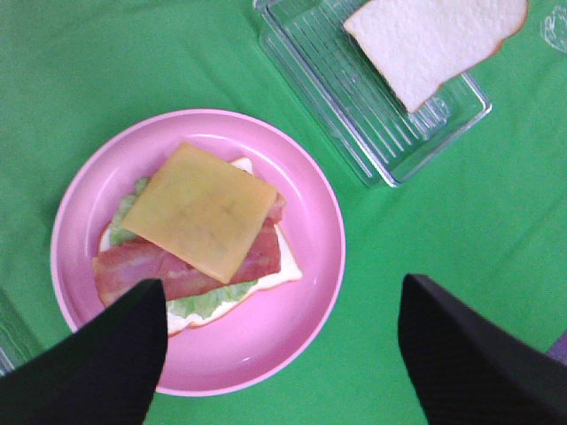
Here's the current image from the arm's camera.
From the look of it, point column 438, row 300 is 100 millimeters from the camera.
From the look of it, point column 241, row 364 is 323 millimeters from the camera.
From the look of it, point column 235, row 20 is 398 millimeters from the camera.
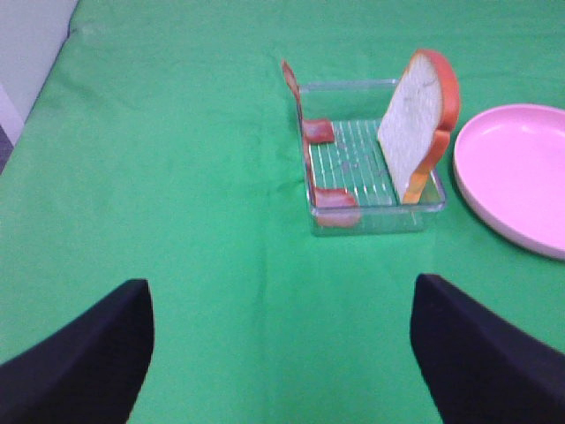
From the look of it, point column 24, row 93 is 553 millimeters from the camera.
From the look of it, point column 213, row 222 is 455 millimeters from the camera.
From the look of it, point column 192, row 15 is 710 millimeters from the camera.
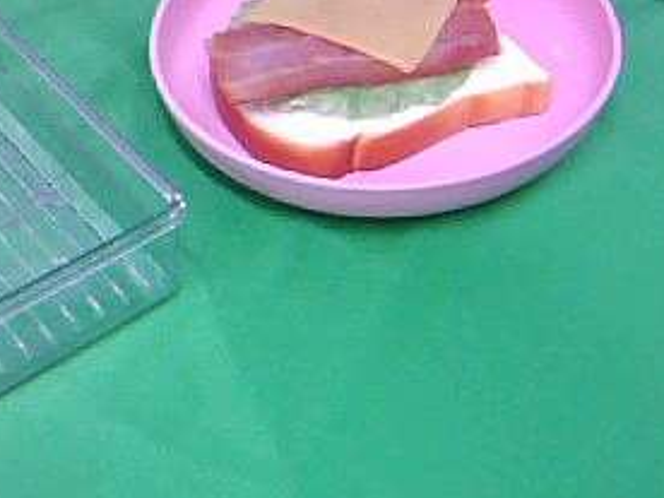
From the look of it, point column 155, row 83 is 564 millimeters from the camera.
From the look of it, point column 167, row 407 is 436 millimeters from the camera.
From the look of it, point column 405, row 381 is 443 millimeters from the camera.
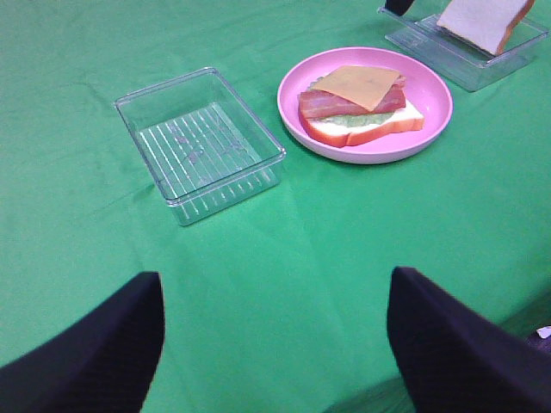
From the look of it, point column 214, row 15 is 738 millimeters from the camera.
From the look of it, point column 213, row 250 is 422 millimeters from the camera.
From the look of it, point column 274, row 81 is 604 millimeters from the camera.
